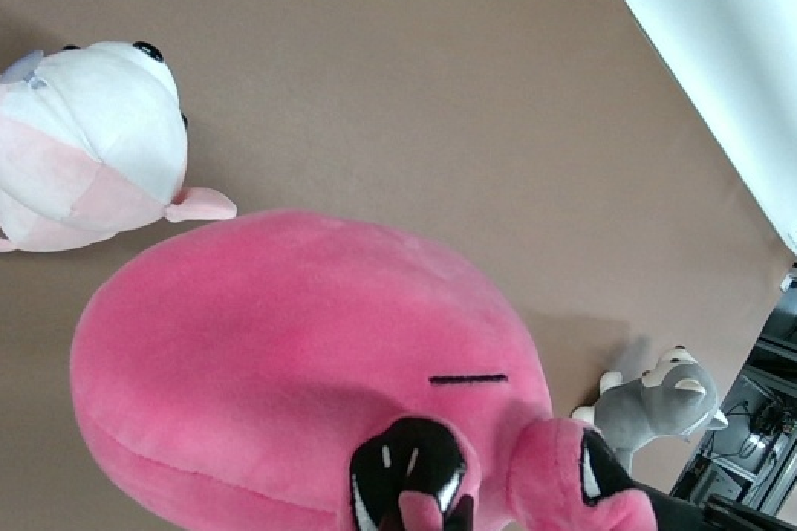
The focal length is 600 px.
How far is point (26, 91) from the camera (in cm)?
29.1
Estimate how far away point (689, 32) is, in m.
0.771
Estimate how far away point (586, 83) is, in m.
0.695
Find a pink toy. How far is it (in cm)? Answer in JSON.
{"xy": [279, 366], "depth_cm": 19.0}
